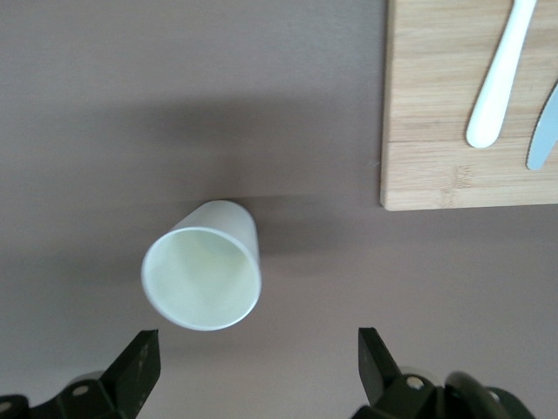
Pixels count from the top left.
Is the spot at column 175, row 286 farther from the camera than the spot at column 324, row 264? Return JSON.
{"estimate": false}
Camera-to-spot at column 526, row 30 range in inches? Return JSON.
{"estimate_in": 8.8}
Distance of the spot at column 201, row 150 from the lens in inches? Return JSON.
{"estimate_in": 10.5}
